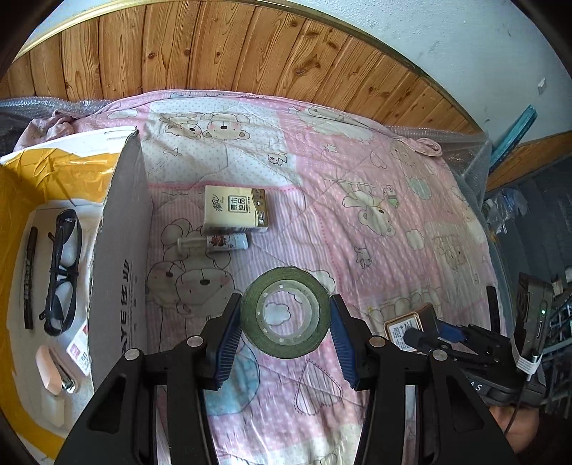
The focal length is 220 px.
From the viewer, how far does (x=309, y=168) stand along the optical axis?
0.347 m

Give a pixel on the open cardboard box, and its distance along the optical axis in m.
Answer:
(122, 258), 0.127 m

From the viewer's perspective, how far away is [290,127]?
1.261 feet

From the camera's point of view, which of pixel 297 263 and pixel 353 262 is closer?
pixel 297 263

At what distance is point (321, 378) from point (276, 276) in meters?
0.181

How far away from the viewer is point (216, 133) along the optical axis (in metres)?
0.319

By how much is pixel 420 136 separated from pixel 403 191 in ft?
0.964

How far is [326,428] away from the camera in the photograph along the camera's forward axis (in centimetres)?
18.9

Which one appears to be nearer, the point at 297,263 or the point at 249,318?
the point at 249,318

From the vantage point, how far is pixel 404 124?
1.699 ft

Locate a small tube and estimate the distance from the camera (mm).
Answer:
(215,243), 236 mm

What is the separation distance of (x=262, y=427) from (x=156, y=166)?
35.3 centimetres

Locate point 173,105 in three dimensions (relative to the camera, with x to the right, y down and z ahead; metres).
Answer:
(-0.203, -0.248, 0.303)

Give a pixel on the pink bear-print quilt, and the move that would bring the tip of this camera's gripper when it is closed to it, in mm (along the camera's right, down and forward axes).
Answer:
[358, 200], offset (120, -104, 218)

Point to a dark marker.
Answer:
[29, 275]

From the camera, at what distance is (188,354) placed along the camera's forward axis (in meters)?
0.067

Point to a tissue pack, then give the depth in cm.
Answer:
[236,209], 24.5 cm

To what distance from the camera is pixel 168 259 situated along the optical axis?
217 millimetres

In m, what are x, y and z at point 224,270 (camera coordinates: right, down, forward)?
(-0.069, 0.031, 0.237)

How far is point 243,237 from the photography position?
25.1cm

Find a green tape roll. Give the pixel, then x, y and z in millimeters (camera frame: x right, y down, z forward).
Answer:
[285,317], at (-1, 83, 235)

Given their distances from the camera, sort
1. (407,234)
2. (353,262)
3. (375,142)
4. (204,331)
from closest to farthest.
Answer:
(204,331) < (353,262) < (407,234) < (375,142)

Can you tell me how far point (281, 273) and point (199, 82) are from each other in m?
0.412
